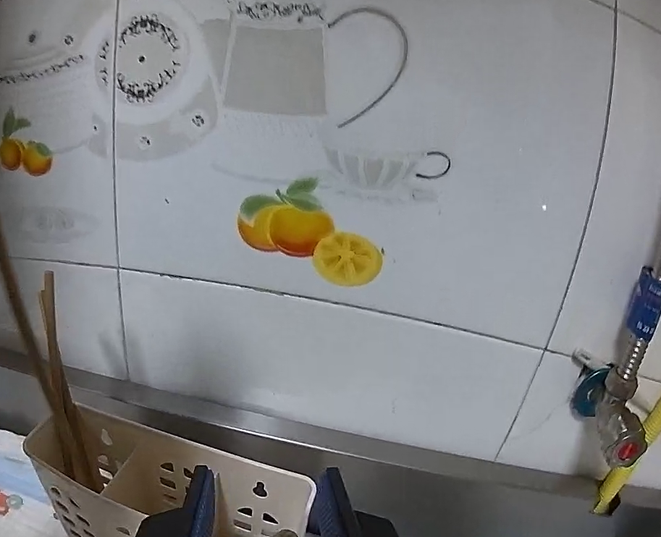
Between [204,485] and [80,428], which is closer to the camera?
[204,485]

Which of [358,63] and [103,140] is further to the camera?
[103,140]

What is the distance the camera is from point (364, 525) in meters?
0.092

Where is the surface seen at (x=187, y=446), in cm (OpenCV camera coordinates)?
(-9.2, 11.5, 26.3)

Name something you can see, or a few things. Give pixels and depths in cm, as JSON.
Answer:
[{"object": "tiled wall", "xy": [408, 326], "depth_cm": 30.7}, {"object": "cream utensil caddy", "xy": [148, 492], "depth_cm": 27.4}]

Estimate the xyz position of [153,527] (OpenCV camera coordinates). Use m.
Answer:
(-0.036, 0.053, 0.076)

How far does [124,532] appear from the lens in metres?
0.216

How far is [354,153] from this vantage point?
275 millimetres

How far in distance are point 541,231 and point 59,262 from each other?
0.371m

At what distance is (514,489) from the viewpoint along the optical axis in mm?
313

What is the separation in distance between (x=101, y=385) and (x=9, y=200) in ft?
0.622

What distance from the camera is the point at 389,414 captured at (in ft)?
1.092

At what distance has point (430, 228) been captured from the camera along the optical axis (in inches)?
11.16

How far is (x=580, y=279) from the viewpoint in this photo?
27.6 centimetres

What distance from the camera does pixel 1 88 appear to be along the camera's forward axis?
11.01 inches

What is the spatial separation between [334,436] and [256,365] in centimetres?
8.6

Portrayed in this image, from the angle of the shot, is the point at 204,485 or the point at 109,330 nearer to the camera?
the point at 204,485

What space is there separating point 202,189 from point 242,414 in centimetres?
18.3
